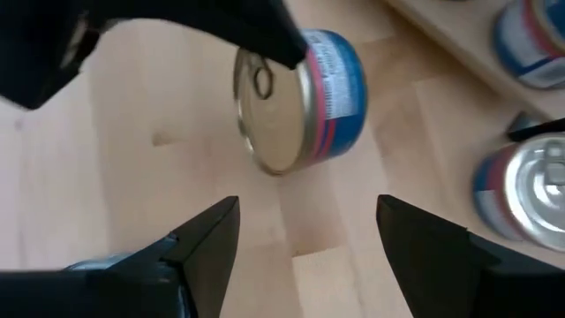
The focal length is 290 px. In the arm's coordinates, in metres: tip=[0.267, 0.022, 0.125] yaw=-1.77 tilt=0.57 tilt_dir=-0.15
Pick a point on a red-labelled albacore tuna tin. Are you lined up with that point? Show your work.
Red-labelled albacore tuna tin: pixel (303, 104)
Going straight down, the gripper lands at: (299, 213)
Error right in the image ≈ -0.001 m
Error up in the image ≈ 0.048 m
Image right, in the arm's axes = (cos(yaw), sin(yaw)) = (cos(-1.77), sin(-1.77)) = (-0.198, -0.980)
Image up, in the arm's axes = (-sin(yaw), cos(yaw)) = (0.980, -0.198)
Move = error right · image right + error up · image up = -0.001 · (-0.198, -0.980) + 0.048 · (0.980, -0.198) = (0.047, -0.009) m
Goal = tip + move = (0.267, 0.022) + (0.047, -0.009) = (0.314, 0.013) m
Distance to move = √(0.047² + (-0.009)²) = 0.048 m
Lined up (within 0.02 m)? 0.048 ≥ 0.02, so no
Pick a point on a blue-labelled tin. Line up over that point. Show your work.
Blue-labelled tin: pixel (528, 52)
Going straight down, the gripper lands at: (299, 213)
Error right in the image ≈ 0.151 m
Error up in the image ≈ 0.104 m
Image right, in the arm's axes = (cos(yaw), sin(yaw)) = (cos(-1.77), sin(-1.77)) = (-0.198, -0.980)
Image up, in the arm's axes = (-sin(yaw), cos(yaw)) = (0.980, -0.198)
Move = error right · image right + error up · image up = 0.151 · (-0.198, -0.980) + 0.104 · (0.980, -0.198) = (0.072, -0.169) m
Goal = tip + move = (0.267, 0.022) + (0.072, -0.169) = (0.339, -0.147) m
Distance to move = √(0.072² + (-0.169)²) = 0.184 m
Already lined up (within 0.02 m)? 0.184 ≥ 0.02, so no
